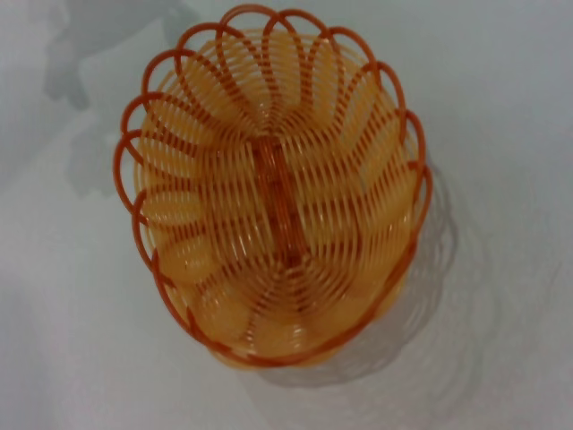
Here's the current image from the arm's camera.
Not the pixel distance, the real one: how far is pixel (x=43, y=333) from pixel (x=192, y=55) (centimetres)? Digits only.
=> 16
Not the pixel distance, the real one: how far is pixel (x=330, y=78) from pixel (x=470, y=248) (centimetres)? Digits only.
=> 11
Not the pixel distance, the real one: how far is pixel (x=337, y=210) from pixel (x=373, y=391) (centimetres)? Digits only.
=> 9
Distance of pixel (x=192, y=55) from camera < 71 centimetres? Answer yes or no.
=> Yes
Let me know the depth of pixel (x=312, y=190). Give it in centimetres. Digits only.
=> 27
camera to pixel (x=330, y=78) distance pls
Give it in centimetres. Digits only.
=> 29
